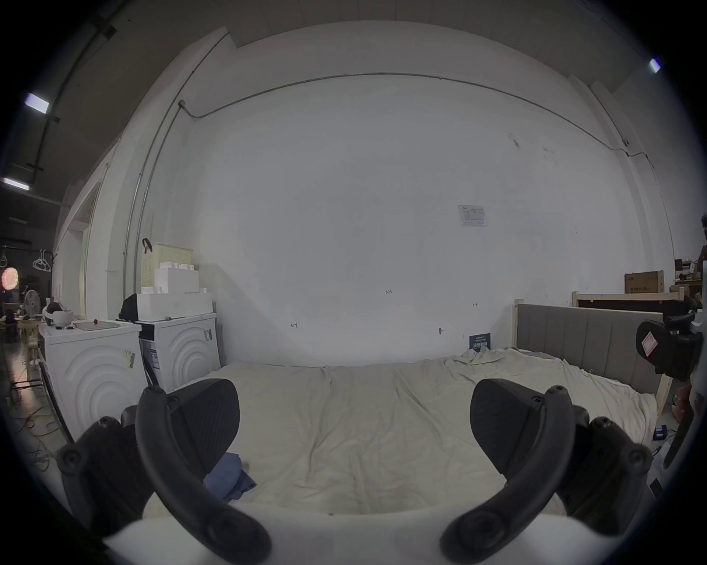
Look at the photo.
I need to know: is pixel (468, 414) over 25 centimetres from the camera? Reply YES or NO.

YES

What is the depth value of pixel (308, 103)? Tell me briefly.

Depth: 145 centimetres.

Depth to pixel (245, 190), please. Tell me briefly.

Looks like 146 centimetres.

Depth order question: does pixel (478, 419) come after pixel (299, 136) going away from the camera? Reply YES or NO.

NO

